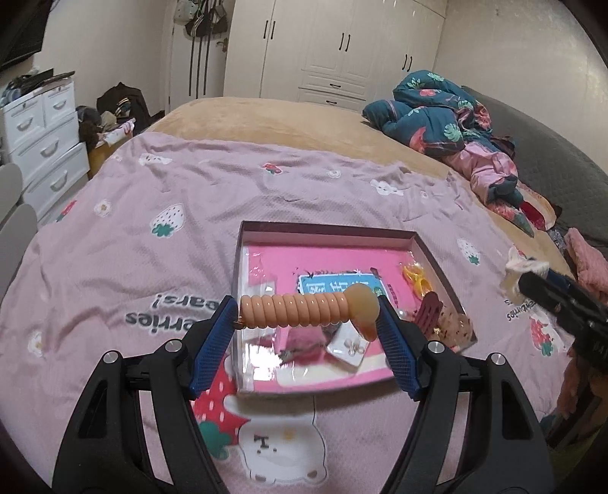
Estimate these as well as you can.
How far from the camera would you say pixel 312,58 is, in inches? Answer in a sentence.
The distance from the camera to pixel 312,58 is 75.0 in.
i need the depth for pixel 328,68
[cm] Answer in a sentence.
Looking through the camera, pixel 328,68 is about 199.6 cm away.
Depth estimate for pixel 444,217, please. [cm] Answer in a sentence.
In this image, the depth of pixel 444,217 is roughly 51.0 cm.
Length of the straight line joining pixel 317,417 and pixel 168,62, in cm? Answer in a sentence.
The vector from pixel 317,417 to pixel 168,62 has a length of 352.3 cm.
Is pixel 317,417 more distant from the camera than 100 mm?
Yes
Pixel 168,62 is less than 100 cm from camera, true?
No
